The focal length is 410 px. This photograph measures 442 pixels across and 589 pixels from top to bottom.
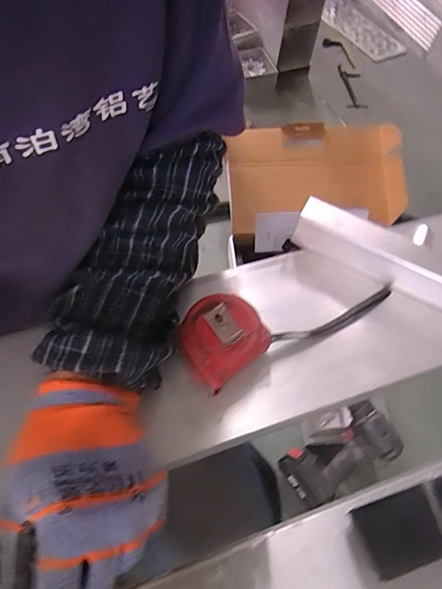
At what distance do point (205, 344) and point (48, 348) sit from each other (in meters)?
0.116

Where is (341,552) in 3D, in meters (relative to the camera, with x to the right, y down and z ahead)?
(0.085, 0.181, 0.285)

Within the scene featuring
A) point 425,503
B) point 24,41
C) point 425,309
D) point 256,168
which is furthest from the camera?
point 256,168

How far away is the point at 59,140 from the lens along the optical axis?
0.215 m

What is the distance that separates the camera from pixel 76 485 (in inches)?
9.04

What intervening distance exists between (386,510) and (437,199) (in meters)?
1.359

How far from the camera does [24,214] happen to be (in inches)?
9.53

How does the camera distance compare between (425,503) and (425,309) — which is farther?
(425,309)

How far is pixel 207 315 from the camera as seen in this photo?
33.1 centimetres

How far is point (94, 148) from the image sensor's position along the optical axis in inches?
9.51

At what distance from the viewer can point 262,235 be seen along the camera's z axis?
1050 mm

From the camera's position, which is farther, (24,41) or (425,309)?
(425,309)

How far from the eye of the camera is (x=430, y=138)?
143.9 centimetres

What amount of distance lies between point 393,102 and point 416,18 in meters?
0.825

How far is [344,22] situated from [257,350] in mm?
1853

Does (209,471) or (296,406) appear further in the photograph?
(209,471)

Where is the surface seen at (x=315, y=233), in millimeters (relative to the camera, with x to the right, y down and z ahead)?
(91, -59, 389)

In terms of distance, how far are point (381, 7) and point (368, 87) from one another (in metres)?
0.825

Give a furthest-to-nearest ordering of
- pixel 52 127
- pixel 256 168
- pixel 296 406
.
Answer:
pixel 256 168 > pixel 296 406 > pixel 52 127

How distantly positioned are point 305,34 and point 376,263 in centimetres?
138.9

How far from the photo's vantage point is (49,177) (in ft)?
0.774

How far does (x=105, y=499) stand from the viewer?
0.763 ft

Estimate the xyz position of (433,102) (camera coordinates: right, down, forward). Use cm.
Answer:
(75.1, -67.9, 143.5)
